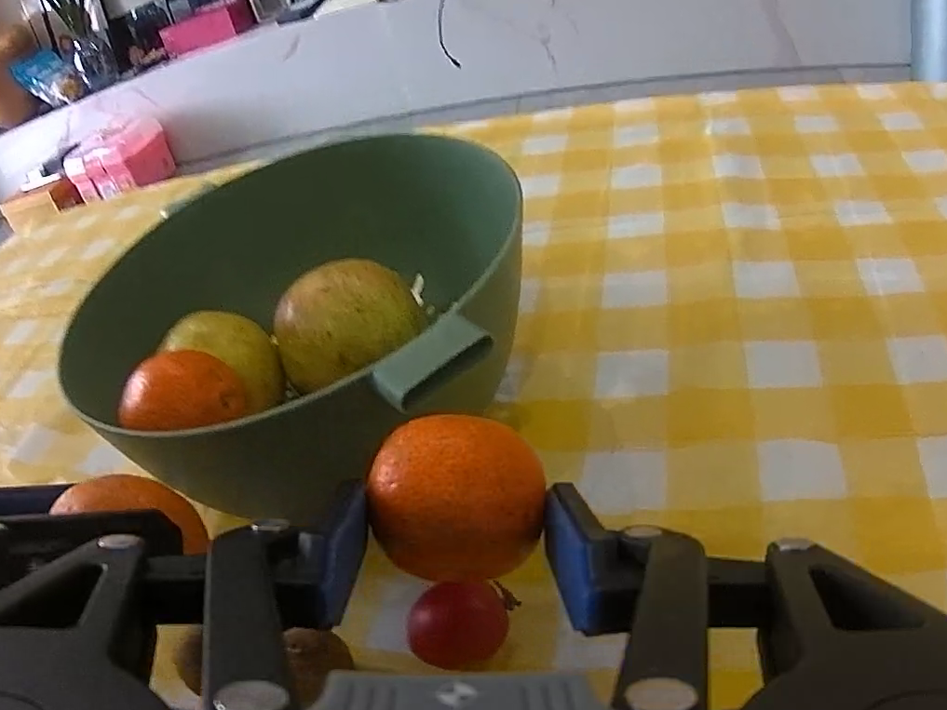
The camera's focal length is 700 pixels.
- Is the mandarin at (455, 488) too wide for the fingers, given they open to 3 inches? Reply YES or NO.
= NO
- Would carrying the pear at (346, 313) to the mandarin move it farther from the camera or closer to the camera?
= closer
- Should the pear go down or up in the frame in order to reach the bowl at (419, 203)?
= up
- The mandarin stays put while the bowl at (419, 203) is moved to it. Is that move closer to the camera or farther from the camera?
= closer
